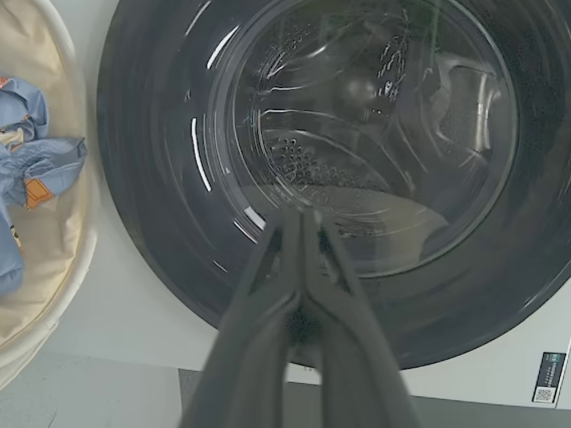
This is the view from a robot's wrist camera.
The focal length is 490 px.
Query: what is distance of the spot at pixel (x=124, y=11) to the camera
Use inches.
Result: 17.3 in
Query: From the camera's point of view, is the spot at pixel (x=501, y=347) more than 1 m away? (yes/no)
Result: No
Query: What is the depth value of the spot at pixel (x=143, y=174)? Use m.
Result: 0.494 m
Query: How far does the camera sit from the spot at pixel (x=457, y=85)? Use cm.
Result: 45.7 cm
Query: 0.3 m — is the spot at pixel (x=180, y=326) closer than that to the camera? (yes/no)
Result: No
